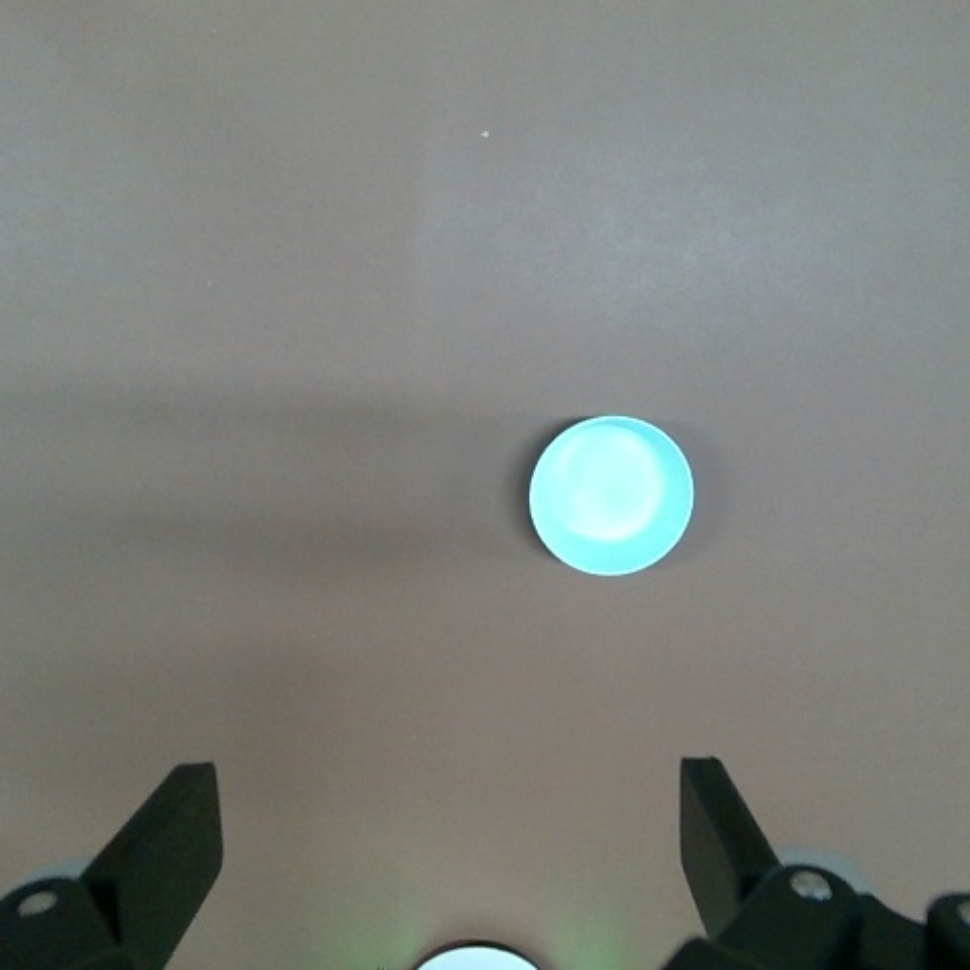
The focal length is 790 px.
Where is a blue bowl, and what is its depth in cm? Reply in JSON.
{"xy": [611, 490], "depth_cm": 60.3}
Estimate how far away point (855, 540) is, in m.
0.613
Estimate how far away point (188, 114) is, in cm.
55.0
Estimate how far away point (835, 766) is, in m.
0.656
